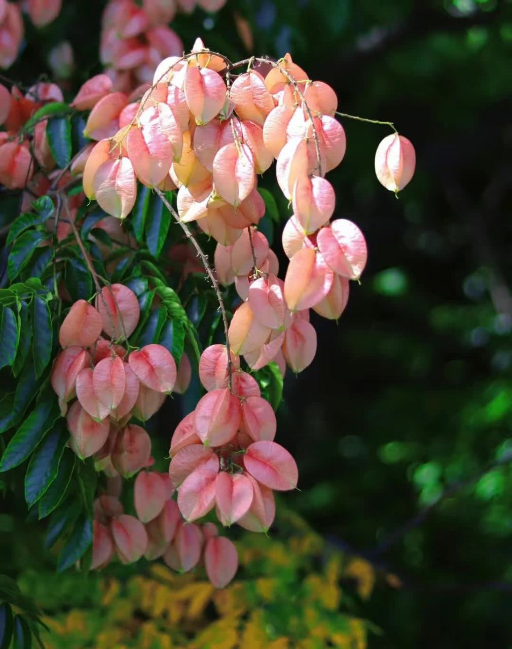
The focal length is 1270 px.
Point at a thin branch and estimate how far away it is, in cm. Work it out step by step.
Position in the image: (209, 273)
Edges: (156, 187), (232, 386)
Size in pixels = sqrt((232 - 156)**2 + (386 - 187)**2) = 213 px
Physical size ~ 14.1 cm
Depth = focal length * physical size / size in pixels = 1270 * 14.1 / 213 = 84.1 cm
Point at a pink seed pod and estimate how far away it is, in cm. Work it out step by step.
Position in the image: (154, 144)
Edges: (148, 186), (161, 102)
Size in pixels = sqrt((161 - 148)**2 + (186 - 102)**2) = 85 px
Physical size ~ 5.3 cm
Depth = focal length * physical size / size in pixels = 1270 * 5.3 / 85 = 79.2 cm
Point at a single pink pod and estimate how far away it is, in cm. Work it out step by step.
Position in the image: (306, 280)
Edges: (298, 310), (314, 250)
Size in pixels = sqrt((314 - 298)**2 + (310 - 250)**2) = 62 px
Physical size ~ 3.7 cm
Depth = focal length * physical size / size in pixels = 1270 * 3.7 / 62 = 75.8 cm
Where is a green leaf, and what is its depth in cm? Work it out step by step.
Position in the image: (45, 463)
Edges: (27, 503), (63, 420)
Size in pixels = sqrt((63 - 27)**2 + (503 - 420)**2) = 90 px
Physical size ~ 6.2 cm
Depth = focal length * physical size / size in pixels = 1270 * 6.2 / 90 = 87.5 cm
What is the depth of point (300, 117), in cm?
77.5
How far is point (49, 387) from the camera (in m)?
0.885
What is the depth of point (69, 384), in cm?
84.9
